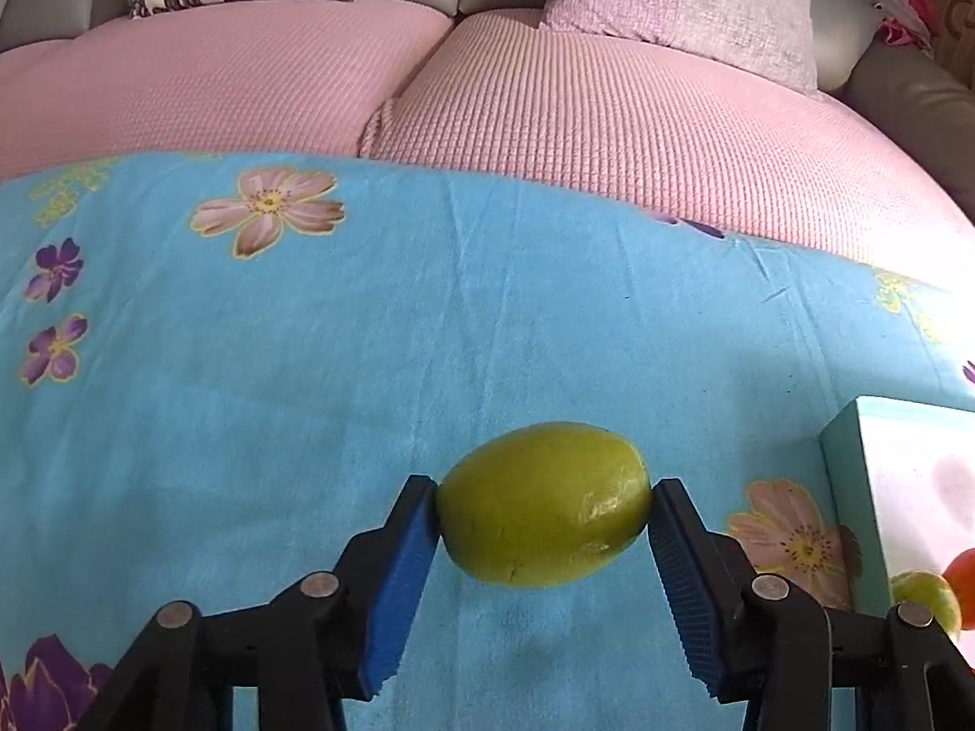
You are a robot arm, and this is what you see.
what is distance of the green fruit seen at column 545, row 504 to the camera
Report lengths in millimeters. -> 102 millimeters
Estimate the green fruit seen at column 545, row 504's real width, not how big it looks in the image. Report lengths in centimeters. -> 4.7 centimeters
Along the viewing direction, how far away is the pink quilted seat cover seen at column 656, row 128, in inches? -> 15.2 inches
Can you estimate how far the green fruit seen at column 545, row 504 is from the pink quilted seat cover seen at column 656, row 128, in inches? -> 14.6 inches
